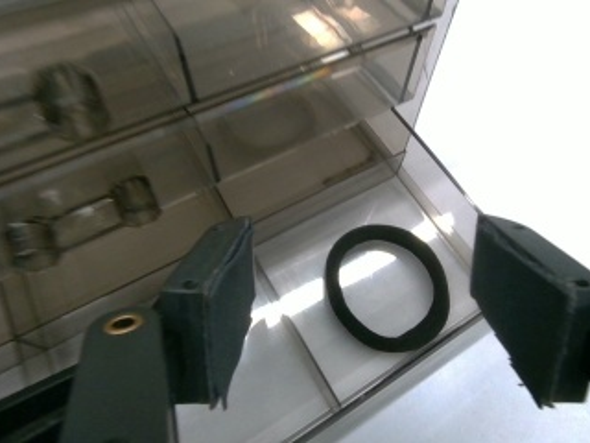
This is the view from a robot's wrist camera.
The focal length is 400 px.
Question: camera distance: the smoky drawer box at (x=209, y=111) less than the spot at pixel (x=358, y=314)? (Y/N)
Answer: Y

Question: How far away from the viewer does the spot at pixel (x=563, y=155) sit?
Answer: 0.183 m

